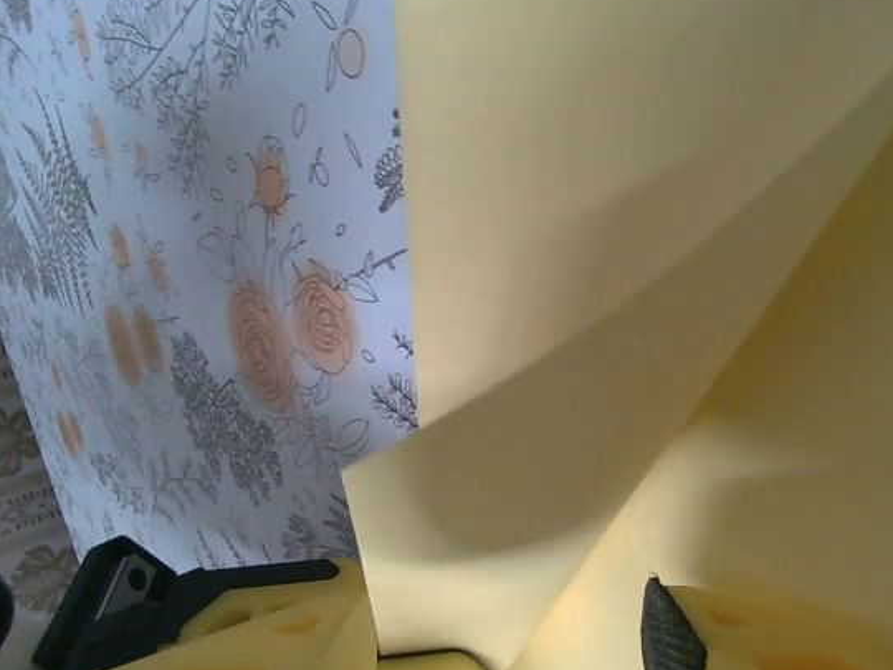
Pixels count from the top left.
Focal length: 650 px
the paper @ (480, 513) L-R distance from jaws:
0.5 cm left.
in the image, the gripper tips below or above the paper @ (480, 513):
Below.
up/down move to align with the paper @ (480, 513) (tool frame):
0.4 cm up.
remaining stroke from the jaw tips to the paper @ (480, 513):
2.0 cm.
